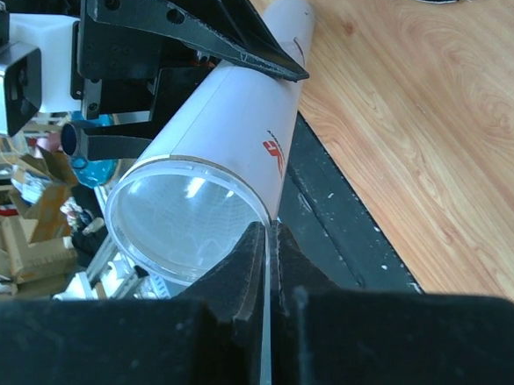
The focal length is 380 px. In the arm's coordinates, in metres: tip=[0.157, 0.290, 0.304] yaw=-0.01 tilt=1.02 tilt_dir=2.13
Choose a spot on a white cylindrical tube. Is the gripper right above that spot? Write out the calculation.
White cylindrical tube: pixel (204, 170)
Going straight down, the gripper lands at: (463, 181)
Error right in the picture ≈ -0.002 m
Error up in the picture ≈ 0.023 m
Picture right, in the arm's axes = (cos(yaw), sin(yaw)) = (cos(-0.01), sin(-0.01)) = (1.000, -0.010)
Picture up, in the arm's axes = (-sin(yaw), cos(yaw)) = (0.010, 1.000)
Move = error right * picture right + error up * picture up = -0.002 * (1.000, -0.010) + 0.023 * (0.010, 1.000) = (-0.002, 0.023) m
Goal = tip + move = (0.157, 0.290) + (-0.002, 0.023) = (0.155, 0.313) m
Distance to move = sqrt((-0.002)^2 + 0.023^2) = 0.023 m
Lined up (within 0.02 m)? 0.023 >= 0.02, so no
